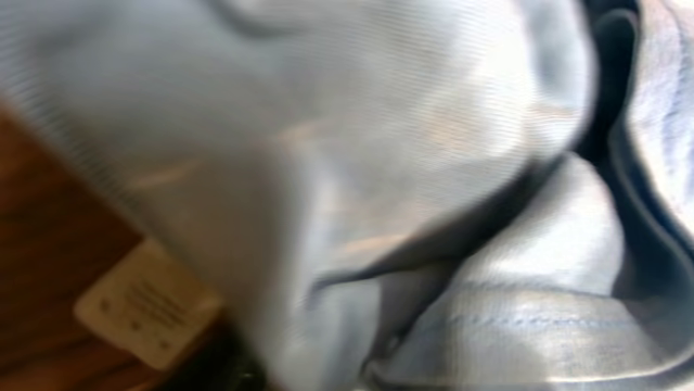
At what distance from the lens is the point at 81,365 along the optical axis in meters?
0.083

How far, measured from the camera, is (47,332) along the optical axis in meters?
0.080

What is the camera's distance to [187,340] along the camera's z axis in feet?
0.285

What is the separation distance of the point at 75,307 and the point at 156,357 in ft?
0.073

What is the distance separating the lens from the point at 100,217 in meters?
0.078

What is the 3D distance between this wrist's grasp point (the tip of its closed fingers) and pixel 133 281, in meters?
0.053

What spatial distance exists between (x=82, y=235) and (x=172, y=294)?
2.4cm

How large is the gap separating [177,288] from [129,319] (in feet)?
0.047

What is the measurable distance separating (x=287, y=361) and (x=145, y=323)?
0.037 m

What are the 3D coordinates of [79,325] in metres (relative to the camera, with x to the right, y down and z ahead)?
(-0.063, 0.030, 0.082)

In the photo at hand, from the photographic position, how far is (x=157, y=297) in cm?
8.4

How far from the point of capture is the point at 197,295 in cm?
8.6

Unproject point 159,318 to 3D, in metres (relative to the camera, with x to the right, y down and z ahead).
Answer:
(-0.046, 0.030, 0.085)

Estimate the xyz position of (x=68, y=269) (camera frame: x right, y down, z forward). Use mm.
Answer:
(-64, 17, 79)

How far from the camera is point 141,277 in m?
0.082

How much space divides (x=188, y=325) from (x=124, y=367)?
0.062ft

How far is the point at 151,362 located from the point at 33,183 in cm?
4.9

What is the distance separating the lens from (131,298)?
0.274ft

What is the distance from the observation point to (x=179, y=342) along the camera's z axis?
87 millimetres

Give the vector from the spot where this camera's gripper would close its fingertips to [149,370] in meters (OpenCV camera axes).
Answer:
(-0.049, 0.010, -0.008)
